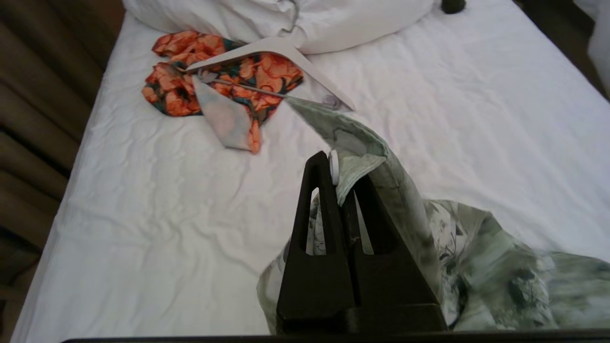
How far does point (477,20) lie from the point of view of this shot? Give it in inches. 30.9
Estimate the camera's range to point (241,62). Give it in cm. 75.8
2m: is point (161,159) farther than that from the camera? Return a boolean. false
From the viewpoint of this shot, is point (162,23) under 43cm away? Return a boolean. false
